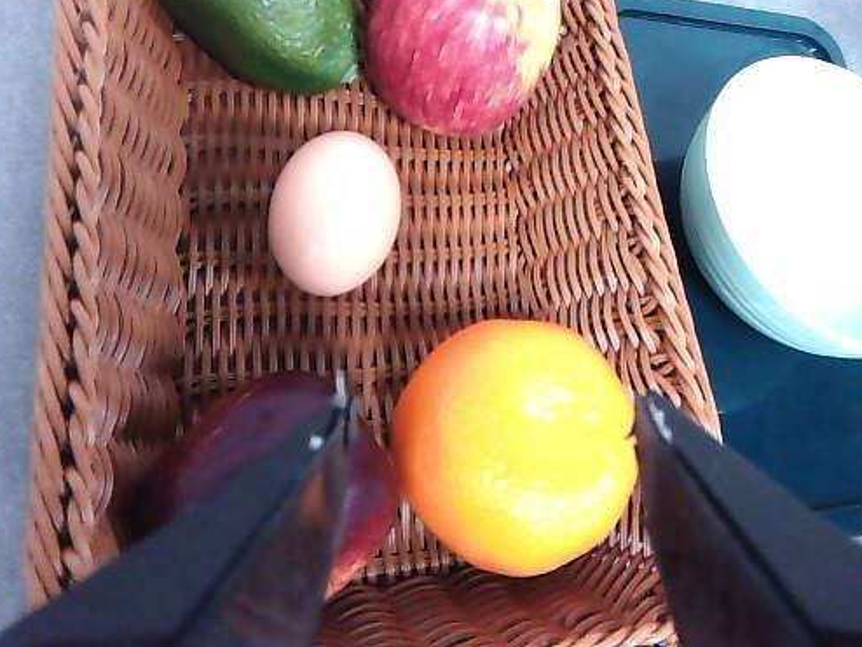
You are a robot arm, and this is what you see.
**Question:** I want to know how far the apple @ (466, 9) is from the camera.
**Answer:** Approx. 27 cm.

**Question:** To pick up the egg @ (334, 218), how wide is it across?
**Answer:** Approx. 4 cm.

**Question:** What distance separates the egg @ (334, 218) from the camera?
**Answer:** Approx. 26 cm.

